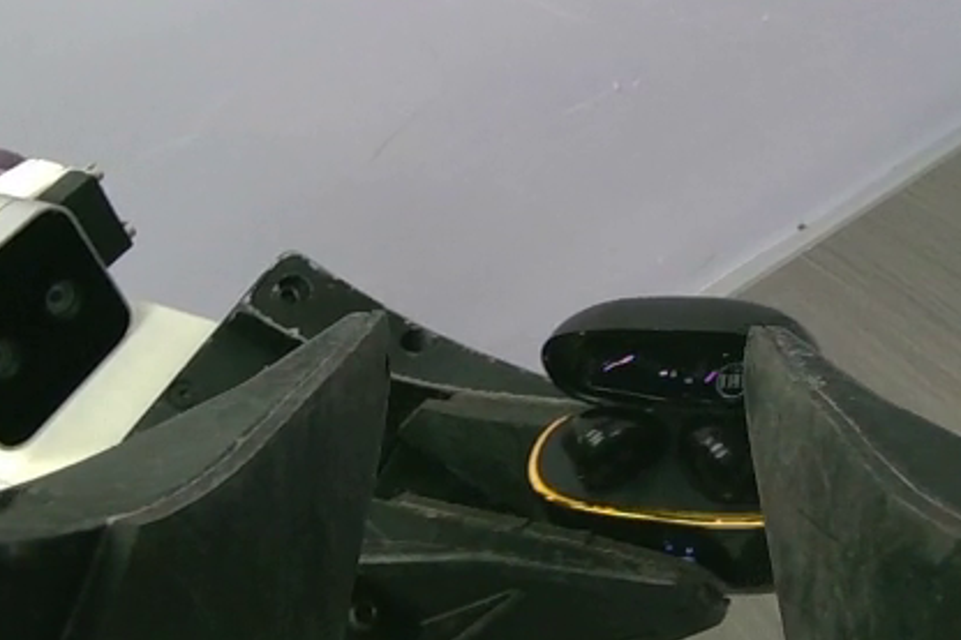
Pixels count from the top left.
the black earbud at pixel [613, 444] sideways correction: Right by 9mm
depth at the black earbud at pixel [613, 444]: 161mm
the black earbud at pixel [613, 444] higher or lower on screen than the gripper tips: Lower
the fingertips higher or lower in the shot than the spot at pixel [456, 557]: Higher
